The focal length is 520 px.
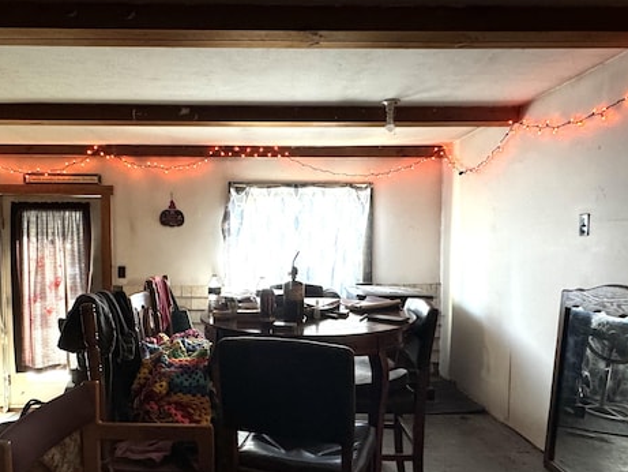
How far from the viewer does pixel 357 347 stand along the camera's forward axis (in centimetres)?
219

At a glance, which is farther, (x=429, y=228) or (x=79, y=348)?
(x=429, y=228)

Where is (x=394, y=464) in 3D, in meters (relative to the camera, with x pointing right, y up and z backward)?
(0.48, -1.38, -3.08)

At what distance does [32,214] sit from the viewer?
14.1ft

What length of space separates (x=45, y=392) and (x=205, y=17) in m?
3.77

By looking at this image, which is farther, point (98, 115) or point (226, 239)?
point (226, 239)

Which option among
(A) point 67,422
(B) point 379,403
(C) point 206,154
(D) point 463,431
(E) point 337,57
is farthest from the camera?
(C) point 206,154

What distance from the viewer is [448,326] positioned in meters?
4.78

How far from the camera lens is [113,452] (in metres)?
2.47

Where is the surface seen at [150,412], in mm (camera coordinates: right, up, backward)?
(-803, -867, -2432)

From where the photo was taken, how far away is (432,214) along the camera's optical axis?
4.90 meters

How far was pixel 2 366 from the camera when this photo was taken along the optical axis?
13.8 ft

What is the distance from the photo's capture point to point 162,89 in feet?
9.51

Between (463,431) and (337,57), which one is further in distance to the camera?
(463,431)

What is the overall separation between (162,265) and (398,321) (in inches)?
107

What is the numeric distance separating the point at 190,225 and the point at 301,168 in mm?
1133

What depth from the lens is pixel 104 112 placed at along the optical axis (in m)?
3.20

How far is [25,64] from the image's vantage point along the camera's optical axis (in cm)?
245

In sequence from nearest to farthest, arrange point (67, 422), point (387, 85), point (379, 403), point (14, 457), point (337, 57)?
point (14, 457) → point (67, 422) → point (379, 403) → point (337, 57) → point (387, 85)

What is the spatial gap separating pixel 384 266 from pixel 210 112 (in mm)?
2286

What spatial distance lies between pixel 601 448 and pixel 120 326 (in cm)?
251

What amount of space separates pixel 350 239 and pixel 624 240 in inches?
95.7

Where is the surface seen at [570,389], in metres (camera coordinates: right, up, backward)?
(1.37, -0.83, -2.86)
